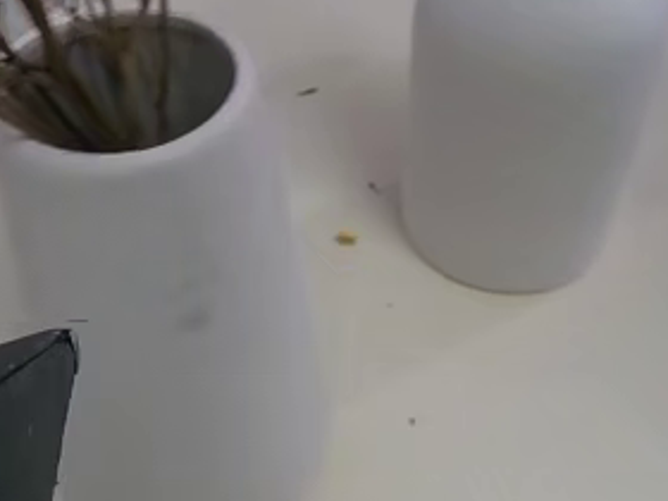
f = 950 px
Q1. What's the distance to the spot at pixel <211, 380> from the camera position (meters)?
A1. It's roughly 0.240 meters from the lens.

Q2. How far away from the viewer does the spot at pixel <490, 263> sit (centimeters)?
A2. About 33.0 centimeters from the camera.

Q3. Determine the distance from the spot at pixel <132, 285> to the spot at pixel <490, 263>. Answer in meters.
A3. Somewhere around 0.153 meters.

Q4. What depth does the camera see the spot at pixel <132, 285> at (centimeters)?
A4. Depth: 21.4 centimeters.

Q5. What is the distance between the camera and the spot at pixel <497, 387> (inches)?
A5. 12.0 inches from the camera.

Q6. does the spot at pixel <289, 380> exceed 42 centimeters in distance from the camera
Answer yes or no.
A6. no

